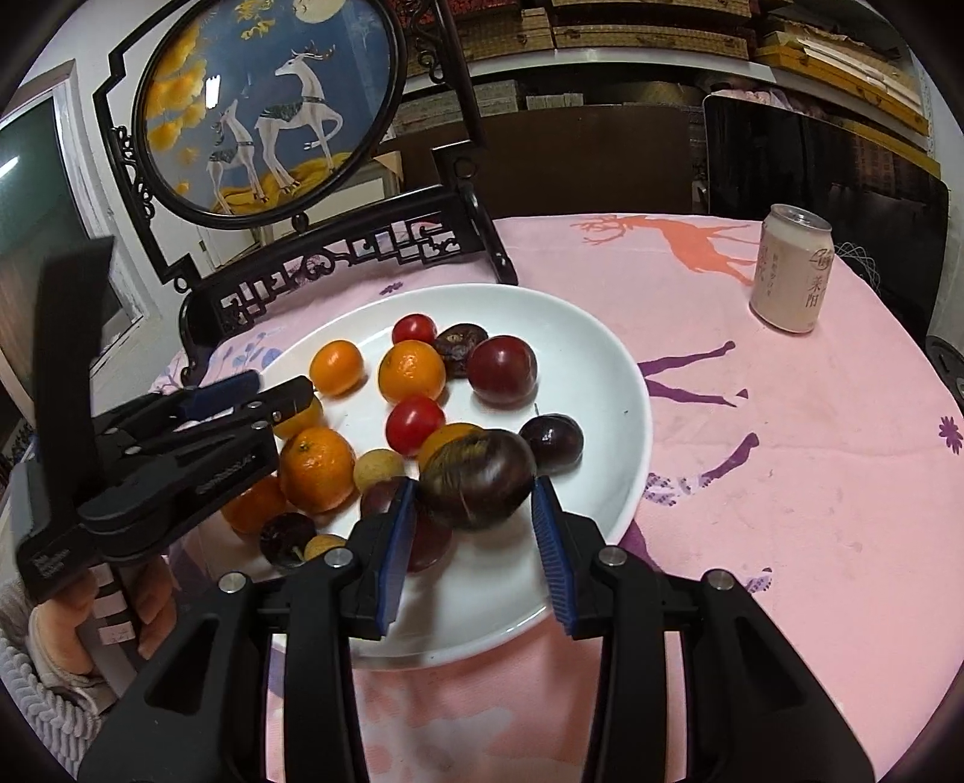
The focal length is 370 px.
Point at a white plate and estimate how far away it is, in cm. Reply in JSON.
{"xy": [609, 368], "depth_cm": 18.9}
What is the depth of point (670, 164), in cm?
73.3
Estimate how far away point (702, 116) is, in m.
0.606
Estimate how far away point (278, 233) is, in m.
1.151
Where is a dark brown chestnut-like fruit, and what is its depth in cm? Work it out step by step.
Position in the image: (476, 479)
Edge pixels: (419, 480), (534, 480)
Size in the image = 534 - 419 = 115 px
Actual size: about 3.7 cm
Depth = focal length * actual size / size in the image = 370 * 3.7 / 115 = 11.9 cm
